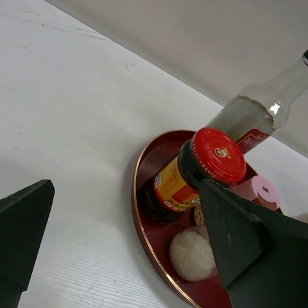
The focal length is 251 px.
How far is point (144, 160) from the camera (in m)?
0.390
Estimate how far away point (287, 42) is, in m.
0.518
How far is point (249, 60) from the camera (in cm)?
56.3
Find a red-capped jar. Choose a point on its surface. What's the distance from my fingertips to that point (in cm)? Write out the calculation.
Where the fingertips would meet: at (125, 185), depth ≈ 14.9 cm
Red-capped jar: at (215, 157), depth ≈ 24.9 cm
Ahead = object depth - fingertip depth = 24.9 - 14.9 = 10.0 cm
Right of the fingertips ≈ 8.7 cm
Down from the fingertips ≈ -1.7 cm
Distance = √(ahead² + right² + down²) = √(10.0² + 8.7² + (-1.7)²) = 13.4 cm
